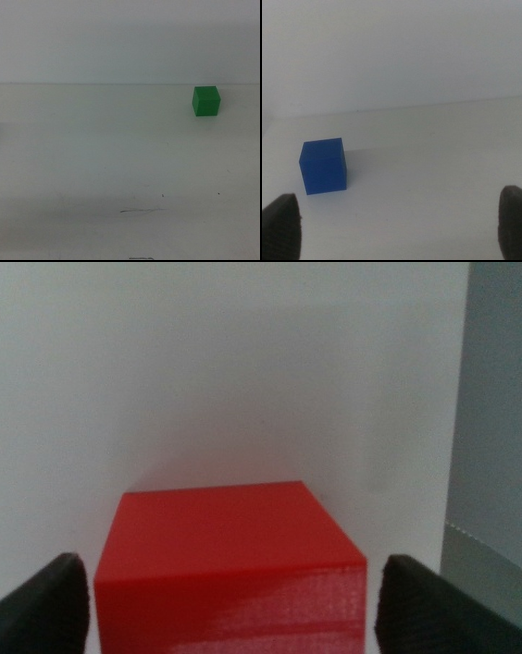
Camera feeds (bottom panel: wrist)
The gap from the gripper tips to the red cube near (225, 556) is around 25mm.
